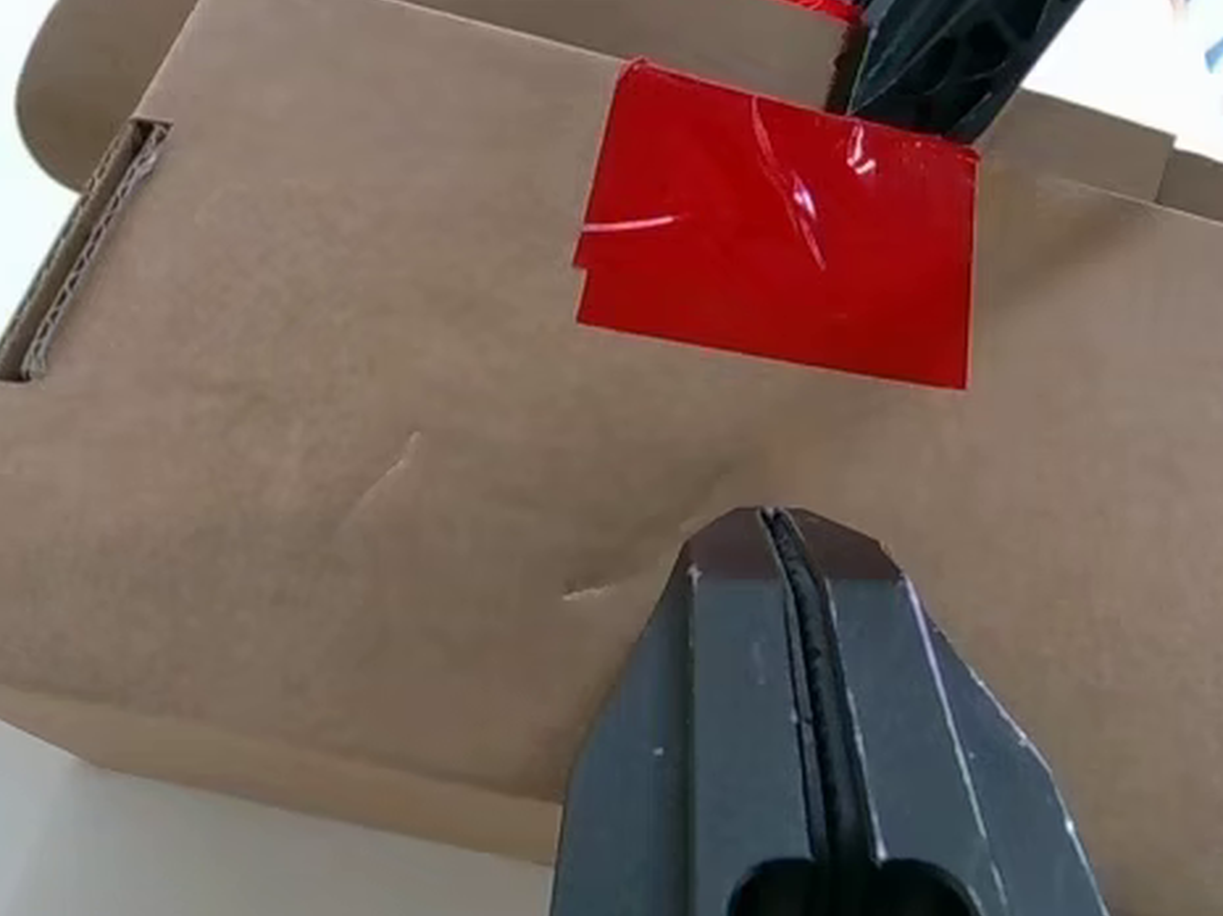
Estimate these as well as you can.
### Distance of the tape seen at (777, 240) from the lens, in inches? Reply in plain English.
Seen from the camera, the tape seen at (777, 240) lies at a depth of 4.6in.

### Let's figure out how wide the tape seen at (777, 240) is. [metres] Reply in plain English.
Measured across, the tape seen at (777, 240) comes to 0.045m.

